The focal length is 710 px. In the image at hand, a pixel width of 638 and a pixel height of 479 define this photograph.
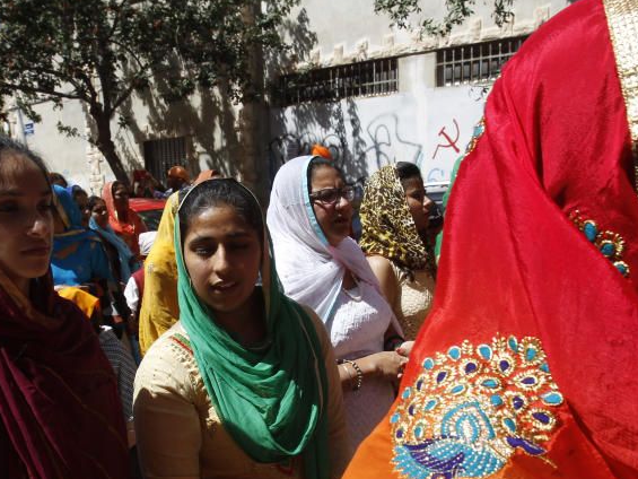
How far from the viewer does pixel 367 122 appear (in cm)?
1197

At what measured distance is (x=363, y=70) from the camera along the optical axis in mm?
12176

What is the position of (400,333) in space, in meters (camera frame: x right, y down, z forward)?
(0.34, 0.40, 2.98)

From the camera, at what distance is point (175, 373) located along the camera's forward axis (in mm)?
1827

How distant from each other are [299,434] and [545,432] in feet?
3.99

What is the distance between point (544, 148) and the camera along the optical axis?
837mm

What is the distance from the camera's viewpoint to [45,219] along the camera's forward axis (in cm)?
171

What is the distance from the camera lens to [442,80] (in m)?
11.0

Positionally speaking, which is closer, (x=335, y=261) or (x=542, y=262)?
(x=542, y=262)

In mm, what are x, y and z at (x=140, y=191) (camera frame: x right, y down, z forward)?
(-3263, -874, 12888)

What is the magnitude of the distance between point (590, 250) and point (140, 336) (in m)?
2.85

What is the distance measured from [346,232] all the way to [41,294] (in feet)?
4.70

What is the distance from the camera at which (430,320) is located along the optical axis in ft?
2.91

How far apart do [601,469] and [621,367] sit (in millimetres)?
107

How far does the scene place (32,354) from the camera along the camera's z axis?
5.20 ft

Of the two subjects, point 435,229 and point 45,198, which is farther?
point 435,229

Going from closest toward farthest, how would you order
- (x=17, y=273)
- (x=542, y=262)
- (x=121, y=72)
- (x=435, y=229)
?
(x=542, y=262), (x=17, y=273), (x=435, y=229), (x=121, y=72)

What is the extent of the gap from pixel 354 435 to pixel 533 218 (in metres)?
1.87

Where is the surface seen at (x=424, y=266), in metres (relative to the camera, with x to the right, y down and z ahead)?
(0.51, 0.13, 3.51)

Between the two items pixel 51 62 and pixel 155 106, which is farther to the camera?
pixel 155 106

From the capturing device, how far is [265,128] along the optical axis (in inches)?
544

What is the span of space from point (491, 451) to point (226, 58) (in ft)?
42.1

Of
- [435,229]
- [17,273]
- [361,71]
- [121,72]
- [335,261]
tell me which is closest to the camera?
[17,273]
